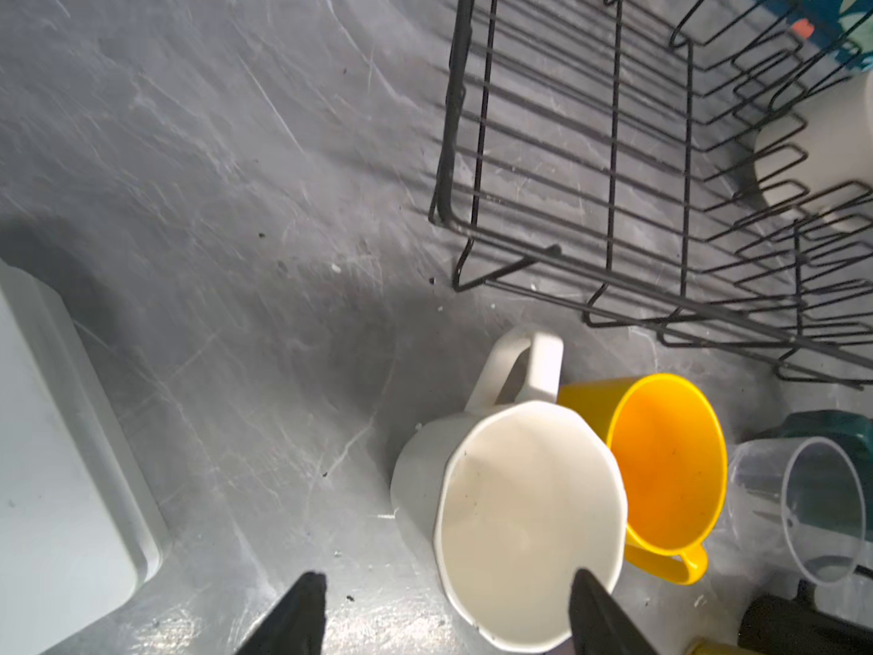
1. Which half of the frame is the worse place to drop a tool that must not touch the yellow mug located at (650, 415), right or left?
right
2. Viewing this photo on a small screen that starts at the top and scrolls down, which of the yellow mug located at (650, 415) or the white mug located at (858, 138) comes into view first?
the white mug
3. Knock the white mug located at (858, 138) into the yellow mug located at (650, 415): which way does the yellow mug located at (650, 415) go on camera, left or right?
left
